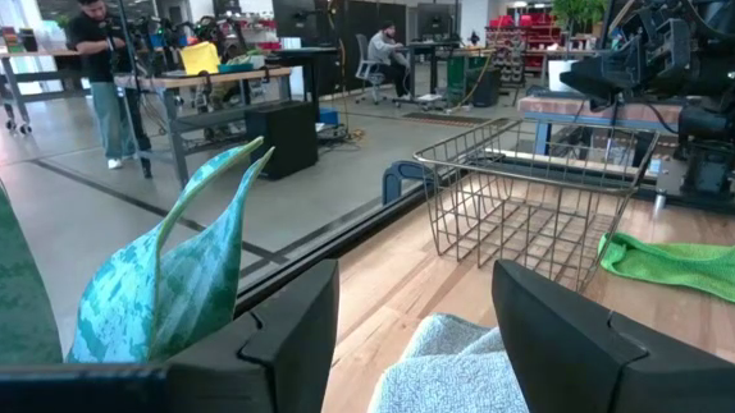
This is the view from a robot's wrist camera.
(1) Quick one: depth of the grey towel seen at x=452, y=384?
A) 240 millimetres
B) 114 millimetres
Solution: A) 240 millimetres
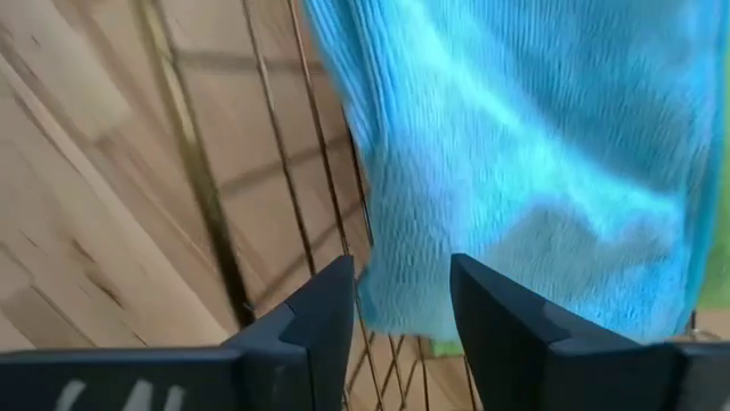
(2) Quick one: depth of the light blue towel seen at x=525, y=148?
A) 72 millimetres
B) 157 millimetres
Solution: B) 157 millimetres
